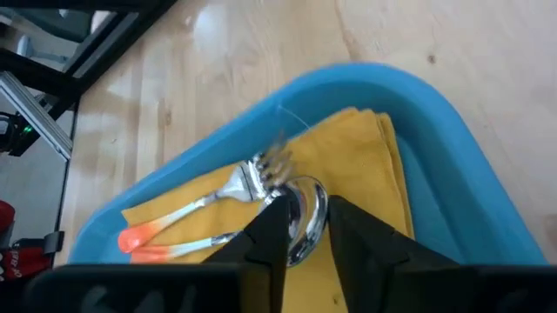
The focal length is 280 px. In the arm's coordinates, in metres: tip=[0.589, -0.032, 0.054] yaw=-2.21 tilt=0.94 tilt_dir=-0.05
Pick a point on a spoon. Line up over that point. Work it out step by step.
Spoon: pixel (306, 216)
Spot straight below the gripper: (316, 208)
Gap right in the image ~ -0.003 m
Gap up in the image ~ -0.002 m
Image right, in the arm's axes = (cos(yaw), sin(yaw)) = (cos(-2.21), sin(-2.21)) = (-0.597, -0.803)
Image up, in the arm's axes = (-sin(yaw), cos(yaw)) = (0.803, -0.597)
Move = gap right * image right + gap up * image up = -0.003 * (-0.597, -0.803) + (-0.002) * (0.803, -0.597) = (0.000, 0.004) m
Goal = tip + move = (0.589, -0.032) + (0.000, 0.004) = (0.589, -0.028) m
Length of the move = sqrt(0.000**2 + 0.004**2) = 0.004 m
Lined up to begin with (within 0.02 m)? 0.004 < 0.02, so yes
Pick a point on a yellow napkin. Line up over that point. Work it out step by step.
Yellow napkin: pixel (365, 165)
Spot straight below the gripper: (316, 208)
Gap right in the image ~ 0.018 m
Gap up in the image ~ 0.019 m
Image right, in the arm's axes = (cos(yaw), sin(yaw)) = (cos(-2.21), sin(-2.21)) = (-0.597, -0.803)
Image up, in the arm's axes = (-sin(yaw), cos(yaw)) = (0.803, -0.597)
Move = gap right * image right + gap up * image up = 0.018 * (-0.597, -0.803) + 0.019 * (0.803, -0.597) = (0.005, -0.026) m
Goal = tip + move = (0.589, -0.032) + (0.005, -0.026) = (0.594, -0.058) m
Length of the move = sqrt(0.005**2 + (-0.026)**2) = 0.026 m
Lined up to begin with (within 0.02 m)? 0.026 >= 0.02, so no
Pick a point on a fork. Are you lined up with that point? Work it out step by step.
Fork: pixel (218, 196)
Spot straight below the gripper: (316, 208)
Gap right in the image ~ -0.081 m
Gap up in the image ~ 0.022 m
Image right, in the arm's axes = (cos(yaw), sin(yaw)) = (cos(-2.21), sin(-2.21)) = (-0.597, -0.803)
Image up, in the arm's axes = (-sin(yaw), cos(yaw)) = (0.803, -0.597)
Move = gap right * image right + gap up * image up = -0.081 * (-0.597, -0.803) + 0.022 * (0.803, -0.597) = (0.066, 0.052) m
Goal = tip + move = (0.589, -0.032) + (0.066, 0.052) = (0.655, 0.020) m
Length of the move = sqrt(0.066**2 + 0.052**2) = 0.084 m
Lined up (within 0.02 m)? 0.084 >= 0.02, so no
